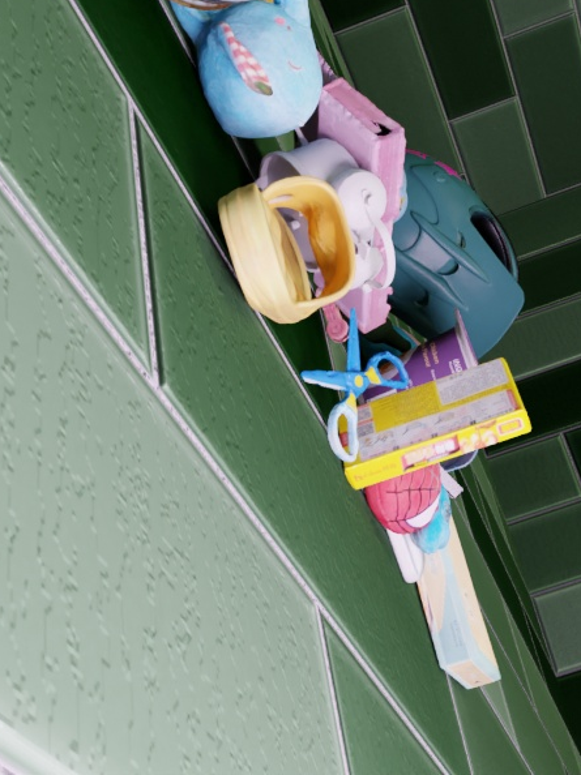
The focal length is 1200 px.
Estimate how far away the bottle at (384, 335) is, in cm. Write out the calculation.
Opposite edges: (359, 340), (419, 340)
Actual size across the line of sight ≈ 6.3 cm
Size in pixels = 419 - 359 = 60 px
Depth = focal length * actual size / size in pixels = 1200 * 6.3 / 60 = 126.0 cm
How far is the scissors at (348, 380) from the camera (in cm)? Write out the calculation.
Opposite edges: (401, 359), (328, 443)
Actual size across the line of sight ≈ 9.0 cm
Size in pixels = sqrt((401 - 328)^2 + (443 - 359)^2) = 111 px
Depth = focal length * actual size / size in pixels = 1200 * 9.0 / 111 = 97.3 cm
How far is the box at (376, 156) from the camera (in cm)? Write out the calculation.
Opposite edges: (338, 77), (365, 334)
Actual size across the line of sight ≈ 23.2 cm
Size in pixels = sqrt((365 - 338)^2 + (334 - 77)^2) = 258 px
Depth = focal length * actual size / size in pixels = 1200 * 23.2 / 258 = 107.9 cm
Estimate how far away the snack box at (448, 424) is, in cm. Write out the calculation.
Opposite edges: (343, 467), (526, 409)
Actual size across the line of sight ≈ 15.7 cm
Size in pixels = sqrt((526 - 343)^2 + (467 - 409)^2) = 192 px
Depth = focal length * actual size / size in pixels = 1200 * 15.7 / 192 = 98.1 cm
